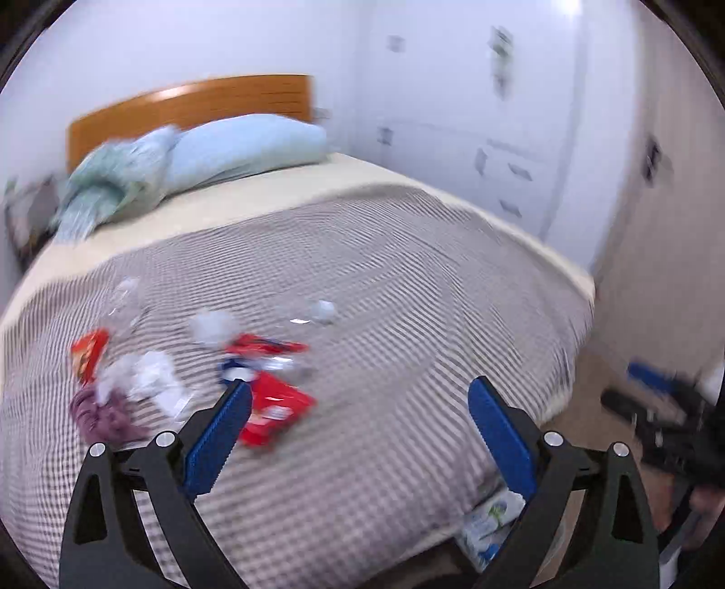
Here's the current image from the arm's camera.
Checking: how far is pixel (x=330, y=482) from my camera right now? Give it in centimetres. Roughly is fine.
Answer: 23
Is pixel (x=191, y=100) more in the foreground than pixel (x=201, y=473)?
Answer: No
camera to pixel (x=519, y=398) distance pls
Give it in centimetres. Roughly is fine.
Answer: 33
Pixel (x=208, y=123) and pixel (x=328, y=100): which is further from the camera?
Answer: pixel (x=328, y=100)
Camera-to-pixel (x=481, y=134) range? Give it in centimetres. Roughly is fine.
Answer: 118
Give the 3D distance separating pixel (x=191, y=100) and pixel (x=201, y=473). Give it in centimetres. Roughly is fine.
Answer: 197
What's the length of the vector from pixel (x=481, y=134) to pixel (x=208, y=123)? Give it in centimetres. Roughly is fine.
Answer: 143
